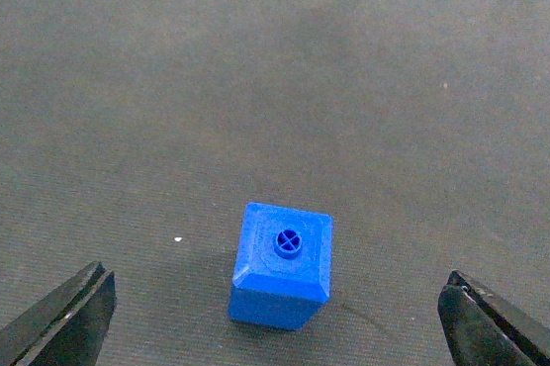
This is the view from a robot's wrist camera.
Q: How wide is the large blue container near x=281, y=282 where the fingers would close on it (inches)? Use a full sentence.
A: The width of the large blue container near x=281, y=282 is 1.7 inches.
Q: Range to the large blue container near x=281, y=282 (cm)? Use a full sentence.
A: Looking through the camera, the large blue container near x=281, y=282 is about 17.9 centimetres away.
